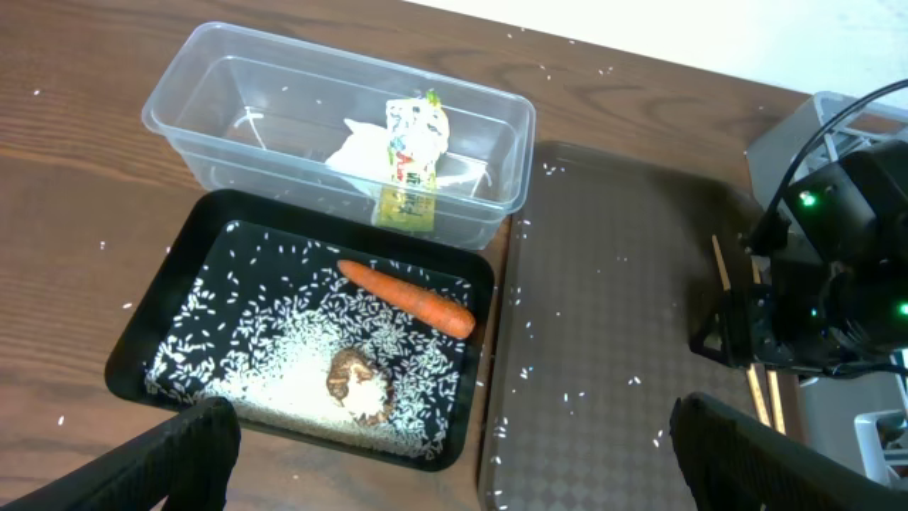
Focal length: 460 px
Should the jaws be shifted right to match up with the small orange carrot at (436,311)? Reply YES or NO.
NO.
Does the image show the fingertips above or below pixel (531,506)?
Above.
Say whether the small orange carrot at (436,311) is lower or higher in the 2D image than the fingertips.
Higher.
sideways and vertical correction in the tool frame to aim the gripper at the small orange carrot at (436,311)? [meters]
Left: 0.019 m and down: 0.148 m.
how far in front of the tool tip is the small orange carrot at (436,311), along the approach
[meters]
0.270 m.
